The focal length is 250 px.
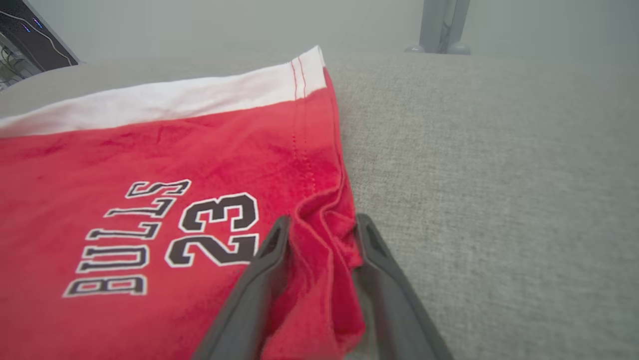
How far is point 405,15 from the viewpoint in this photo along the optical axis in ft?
1.324

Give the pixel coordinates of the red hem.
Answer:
(324, 200)

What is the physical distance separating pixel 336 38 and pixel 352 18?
0.158 ft

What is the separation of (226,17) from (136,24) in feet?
0.966

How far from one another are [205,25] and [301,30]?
0.239 metres

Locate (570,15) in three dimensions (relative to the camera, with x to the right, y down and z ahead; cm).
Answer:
(36.6, -26.7, 32.9)

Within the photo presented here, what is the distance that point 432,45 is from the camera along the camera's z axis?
425 mm

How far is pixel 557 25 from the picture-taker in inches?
13.57

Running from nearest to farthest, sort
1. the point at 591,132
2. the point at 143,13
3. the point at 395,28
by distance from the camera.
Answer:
the point at 591,132
the point at 395,28
the point at 143,13

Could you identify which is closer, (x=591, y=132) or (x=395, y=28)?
(x=591, y=132)

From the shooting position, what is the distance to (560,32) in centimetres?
35.0

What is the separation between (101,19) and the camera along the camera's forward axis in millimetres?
627

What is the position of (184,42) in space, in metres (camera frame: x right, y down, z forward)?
(-0.336, -0.393, 0.606)

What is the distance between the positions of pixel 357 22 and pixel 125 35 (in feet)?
2.132

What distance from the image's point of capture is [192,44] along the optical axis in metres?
0.602

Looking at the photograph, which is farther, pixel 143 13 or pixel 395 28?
pixel 143 13

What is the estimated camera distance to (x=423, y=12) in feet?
1.286

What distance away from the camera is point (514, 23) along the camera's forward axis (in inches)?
14.39
